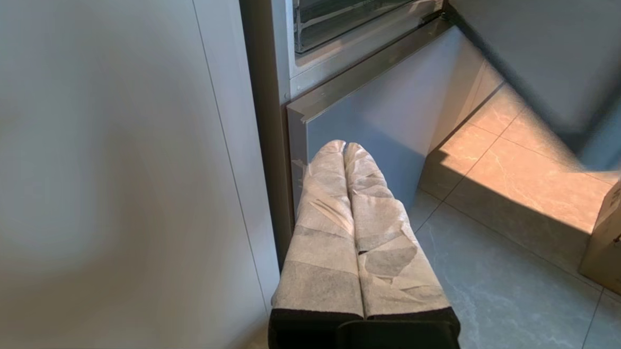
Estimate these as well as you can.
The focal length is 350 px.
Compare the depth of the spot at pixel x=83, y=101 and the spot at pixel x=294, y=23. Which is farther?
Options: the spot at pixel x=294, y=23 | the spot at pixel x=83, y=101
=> the spot at pixel x=294, y=23
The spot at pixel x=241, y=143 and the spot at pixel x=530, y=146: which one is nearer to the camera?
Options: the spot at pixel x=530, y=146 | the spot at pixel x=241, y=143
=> the spot at pixel x=241, y=143
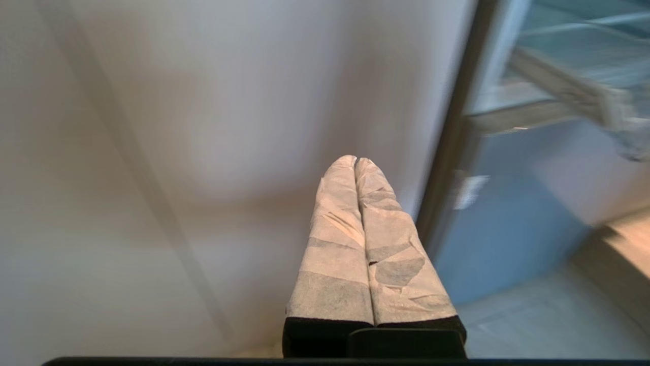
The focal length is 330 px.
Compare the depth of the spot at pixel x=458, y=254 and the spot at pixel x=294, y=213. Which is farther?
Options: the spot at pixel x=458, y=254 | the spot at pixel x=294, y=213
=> the spot at pixel x=458, y=254
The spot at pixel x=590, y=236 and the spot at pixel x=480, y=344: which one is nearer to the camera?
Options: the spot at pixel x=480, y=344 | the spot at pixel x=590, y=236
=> the spot at pixel x=480, y=344
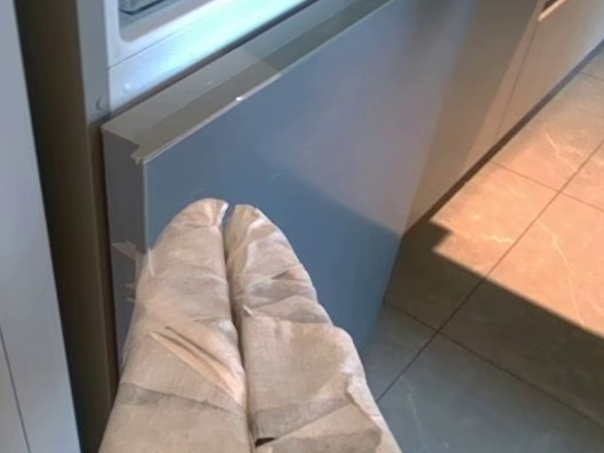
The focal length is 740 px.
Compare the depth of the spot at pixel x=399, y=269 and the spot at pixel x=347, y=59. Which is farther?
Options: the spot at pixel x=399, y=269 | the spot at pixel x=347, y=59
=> the spot at pixel x=399, y=269
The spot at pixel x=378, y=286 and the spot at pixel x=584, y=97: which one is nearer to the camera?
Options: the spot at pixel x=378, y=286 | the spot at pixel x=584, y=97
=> the spot at pixel x=378, y=286
